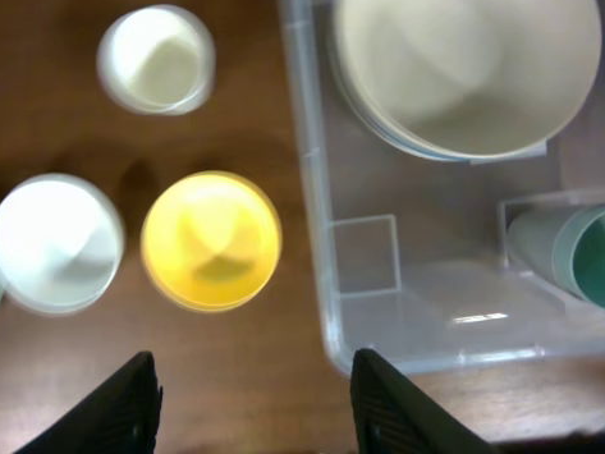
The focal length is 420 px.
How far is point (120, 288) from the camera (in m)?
0.418
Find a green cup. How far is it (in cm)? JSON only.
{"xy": [592, 247], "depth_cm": 35.3}
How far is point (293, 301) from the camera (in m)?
0.415
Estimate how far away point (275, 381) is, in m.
0.423
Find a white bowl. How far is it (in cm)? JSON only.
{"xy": [470, 65], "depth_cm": 38.4}
